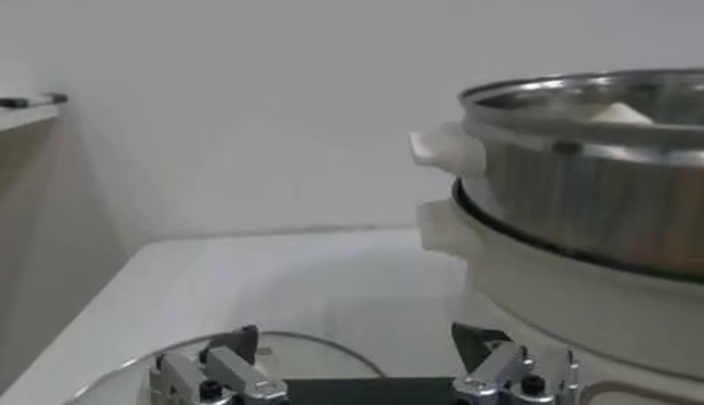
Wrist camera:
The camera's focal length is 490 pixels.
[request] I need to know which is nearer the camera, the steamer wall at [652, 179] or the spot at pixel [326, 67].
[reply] The steamer wall at [652, 179]
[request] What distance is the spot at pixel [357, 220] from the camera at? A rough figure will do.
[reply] 71 cm
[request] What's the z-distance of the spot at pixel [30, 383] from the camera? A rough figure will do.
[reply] 41 cm
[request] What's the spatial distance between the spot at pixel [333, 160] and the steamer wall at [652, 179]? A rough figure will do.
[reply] 49 cm
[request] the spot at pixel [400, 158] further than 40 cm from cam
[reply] Yes
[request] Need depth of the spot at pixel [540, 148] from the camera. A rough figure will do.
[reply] 26 cm
